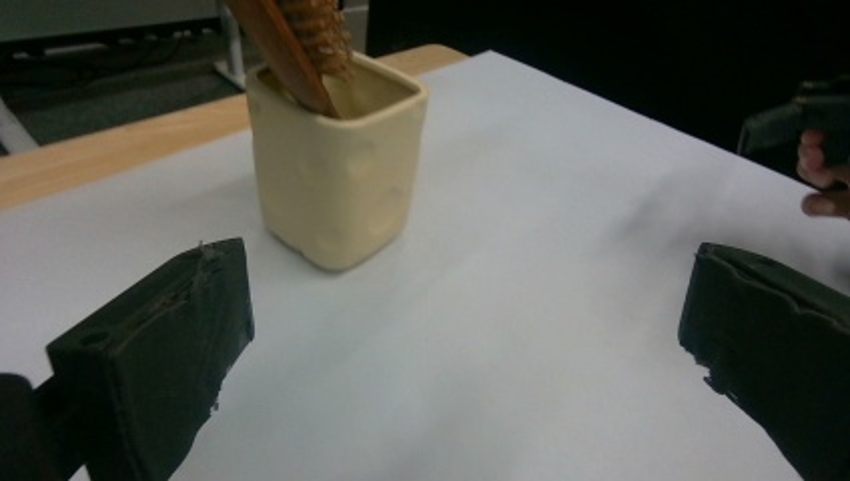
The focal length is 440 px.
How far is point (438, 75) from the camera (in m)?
0.549
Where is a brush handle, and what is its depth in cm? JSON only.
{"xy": [267, 37], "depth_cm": 17.7}
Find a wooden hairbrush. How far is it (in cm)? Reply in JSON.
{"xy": [295, 33], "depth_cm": 18.5}
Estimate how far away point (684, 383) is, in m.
0.265
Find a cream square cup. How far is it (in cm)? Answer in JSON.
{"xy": [335, 165], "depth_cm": 22.2}
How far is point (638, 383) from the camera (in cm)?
25.9
